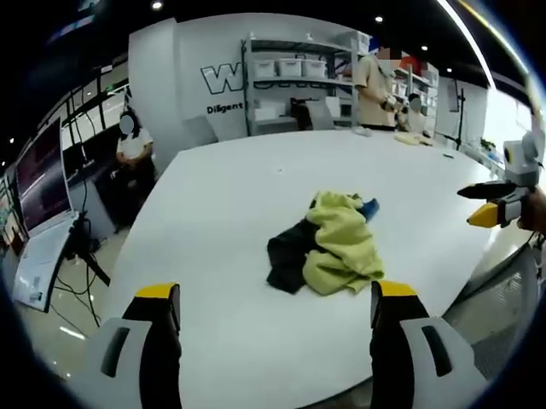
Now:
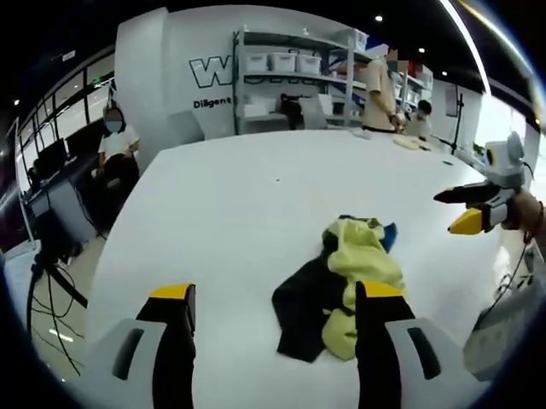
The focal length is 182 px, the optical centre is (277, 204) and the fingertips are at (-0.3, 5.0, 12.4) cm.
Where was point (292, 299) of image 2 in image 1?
[281, 245]
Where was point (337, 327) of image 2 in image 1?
[312, 263]
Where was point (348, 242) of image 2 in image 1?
[325, 203]
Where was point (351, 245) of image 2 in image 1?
[327, 205]
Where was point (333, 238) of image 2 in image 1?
[314, 202]
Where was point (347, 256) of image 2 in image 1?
[321, 210]
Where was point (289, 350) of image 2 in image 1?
[276, 283]
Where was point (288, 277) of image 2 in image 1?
[281, 233]
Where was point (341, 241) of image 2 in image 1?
[318, 202]
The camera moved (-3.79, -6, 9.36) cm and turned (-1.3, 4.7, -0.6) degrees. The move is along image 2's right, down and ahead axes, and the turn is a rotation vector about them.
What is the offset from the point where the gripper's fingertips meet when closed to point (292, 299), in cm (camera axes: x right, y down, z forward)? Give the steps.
In image 1: (281, 245)
Lens distortion: too large to triangulate
Estimated depth ≈ 21.9 cm
Right of the camera ≈ 2.0 cm
Down from the camera ≈ 12.8 cm
From the fingertips = (right, down, depth) - fingertips = (2.0, 12.8, 21.9) - (-0.3, 5.0, 12.4) = (2.3, 7.8, 9.5) cm
Is that point where the fingertips would close? no
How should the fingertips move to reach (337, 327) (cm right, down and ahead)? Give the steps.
In image 1: (312, 263)
Lens distortion: too large to triangulate
Estimated depth ≈ 16.1 cm
Right of the camera ≈ 6.7 cm
Down from the camera ≈ 13.9 cm
From the fingertips = (right, down, depth) - fingertips = (6.7, 13.9, 16.1) - (-0.3, 5.0, 12.4) = (7.0, 8.9, 3.7) cm
Is that point where the fingertips would close? no
